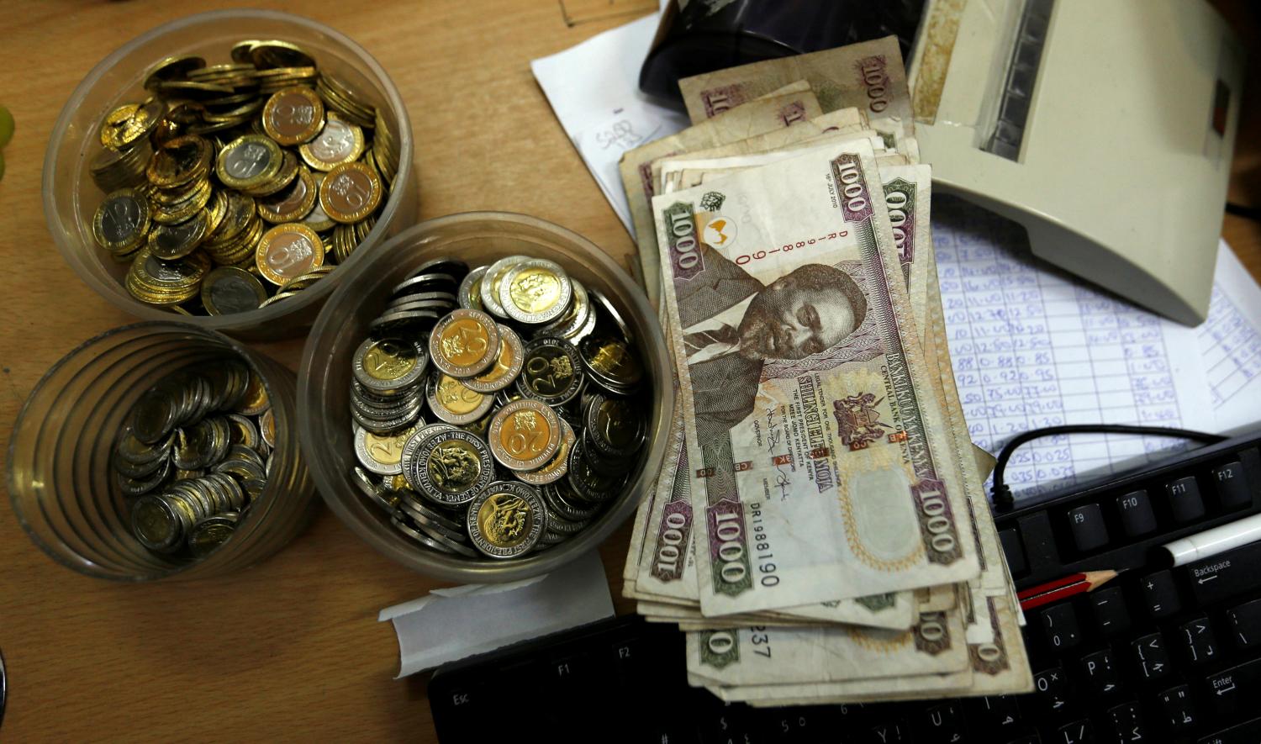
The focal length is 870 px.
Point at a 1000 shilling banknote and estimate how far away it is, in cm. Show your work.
Location: (804, 391)
Opposite edges: (763, 168), (846, 595)
Apparent span = √((846 − 763)² + (595 − 168)²) = 435 px
Actual span ≈ 14.6 cm
Depth = focal length × actual span ÷ apparent span = 870 × 14.6 ÷ 435 = 29.2 cm
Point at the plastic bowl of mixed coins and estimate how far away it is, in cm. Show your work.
Location: (486, 396)
Opposite edges: (317, 482), (652, 313)
Apparent span = √((652 − 317)² + (482 − 313)²) = 375 px
Actual span ≈ 12.5 cm
Depth = focal length × actual span ÷ apparent span = 870 × 12.5 ÷ 375 = 29.0 cm
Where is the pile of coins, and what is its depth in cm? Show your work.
Location: (239, 179)
Opposite edges: (95, 237), (382, 118)
Apparent span = √((382 − 95)² + (237 − 118)²) = 311 px
Actual span ≈ 11.0 cm
Depth = focal length × actual span ÷ apparent span = 870 × 11.0 ÷ 311 = 30.8 cm
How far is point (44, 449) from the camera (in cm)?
27.2
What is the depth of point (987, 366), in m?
0.326
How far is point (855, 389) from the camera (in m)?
0.292
